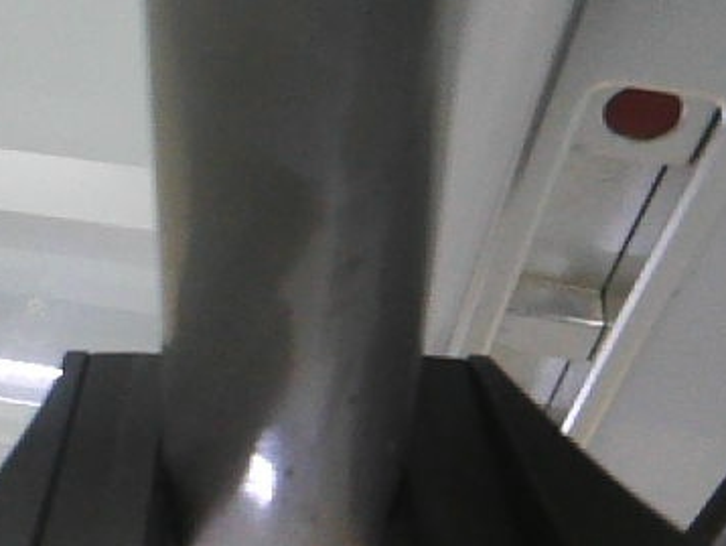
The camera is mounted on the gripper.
As the crow flies, the spot at pixel (x=100, y=413) to the handle at (x=299, y=112) is 0.041 m.
From the spot at pixel (x=507, y=1) to the spot at pixel (x=479, y=222) it is 0.073 m.
In camera coordinates, the handle at (x=299, y=112) has a depth of 0.060 m.
From the viewpoint of this photo, the spot at pixel (x=147, y=502) is 0.080 m away.
The camera is separated from the spot at pixel (x=479, y=222) by 0.204 m.
From the camera's viewpoint, the farther of the spot at pixel (x=100, y=413) and the spot at pixel (x=507, y=1) is the spot at pixel (x=507, y=1).
